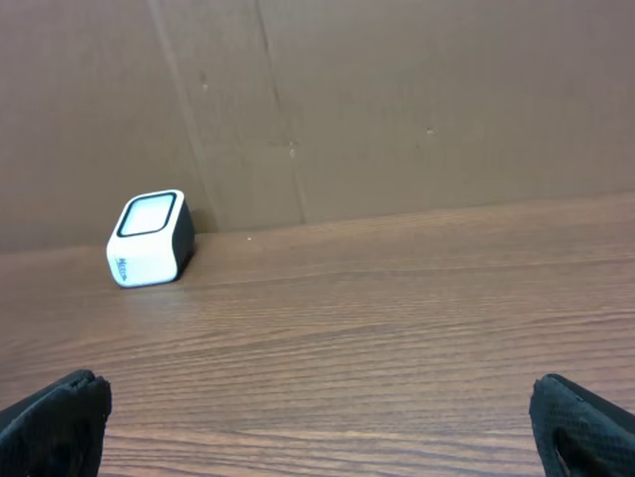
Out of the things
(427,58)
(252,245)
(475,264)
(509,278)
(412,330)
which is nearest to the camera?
(412,330)

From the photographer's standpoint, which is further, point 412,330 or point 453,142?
point 453,142

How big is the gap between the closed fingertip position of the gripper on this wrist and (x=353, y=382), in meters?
0.264

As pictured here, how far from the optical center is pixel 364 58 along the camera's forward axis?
53.5cm

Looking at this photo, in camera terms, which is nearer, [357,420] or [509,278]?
[357,420]

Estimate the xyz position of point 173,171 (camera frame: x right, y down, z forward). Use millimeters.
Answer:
(-221, -103, 665)

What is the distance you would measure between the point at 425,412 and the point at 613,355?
0.150 metres

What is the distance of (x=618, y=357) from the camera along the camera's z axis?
313 mm

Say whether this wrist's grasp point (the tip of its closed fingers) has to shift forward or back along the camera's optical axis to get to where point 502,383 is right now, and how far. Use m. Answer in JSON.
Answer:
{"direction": "forward", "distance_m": 0.219}

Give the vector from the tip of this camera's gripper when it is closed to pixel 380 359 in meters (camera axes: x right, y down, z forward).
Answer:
(0.051, 0.067, 0.266)

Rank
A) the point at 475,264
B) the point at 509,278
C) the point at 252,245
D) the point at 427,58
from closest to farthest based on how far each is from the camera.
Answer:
the point at 509,278 → the point at 475,264 → the point at 427,58 → the point at 252,245

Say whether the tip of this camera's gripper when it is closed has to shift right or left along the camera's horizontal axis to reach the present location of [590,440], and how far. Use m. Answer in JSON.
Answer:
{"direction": "right", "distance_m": 0.046}

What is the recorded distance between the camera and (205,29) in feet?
1.829

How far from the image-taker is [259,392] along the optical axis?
355 mm

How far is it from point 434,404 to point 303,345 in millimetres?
134

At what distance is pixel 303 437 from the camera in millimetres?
306

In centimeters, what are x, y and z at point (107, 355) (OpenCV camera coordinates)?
(-21.5, 12.0, 44.4)

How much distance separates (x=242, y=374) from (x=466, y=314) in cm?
20.9

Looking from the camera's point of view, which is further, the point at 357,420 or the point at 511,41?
the point at 511,41

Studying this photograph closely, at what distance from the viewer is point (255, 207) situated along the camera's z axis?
664 mm

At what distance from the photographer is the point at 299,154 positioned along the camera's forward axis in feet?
2.004

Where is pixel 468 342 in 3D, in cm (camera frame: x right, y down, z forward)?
(12.8, 8.8, 35.9)

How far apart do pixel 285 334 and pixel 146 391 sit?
0.132 m

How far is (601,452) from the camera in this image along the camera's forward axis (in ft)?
0.234

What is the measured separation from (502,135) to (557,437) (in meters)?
0.526

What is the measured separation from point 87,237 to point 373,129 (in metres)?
0.536

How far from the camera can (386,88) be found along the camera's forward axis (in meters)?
0.546
